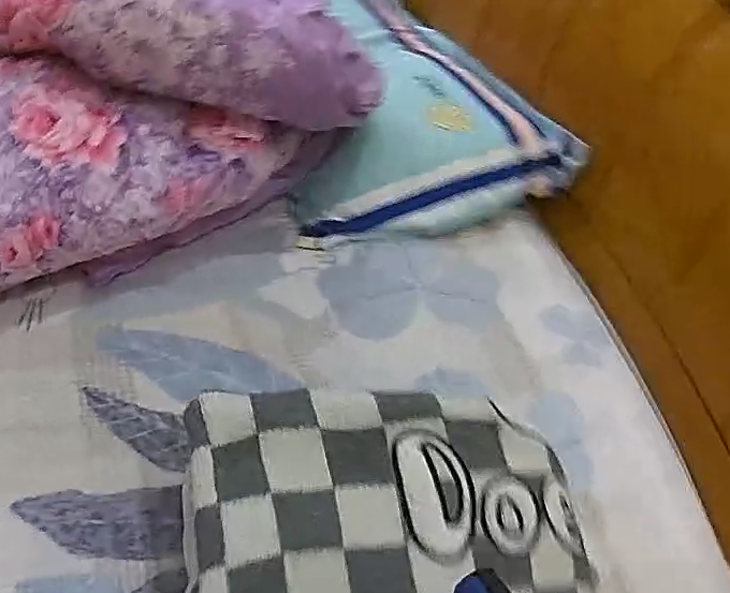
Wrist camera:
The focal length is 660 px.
1. Find the real distance, not the image one, between point (399, 562) and the sweater @ (367, 572).
Estimated: 1.9 cm.
2. Give me the range from the camera to the sweater @ (367, 572).
Approximately 33.3 cm.
3. depth of point (13, 329)
56.2 cm or so.
4. For this image, determine the depth of point (469, 277).
The depth is 76.5 cm.
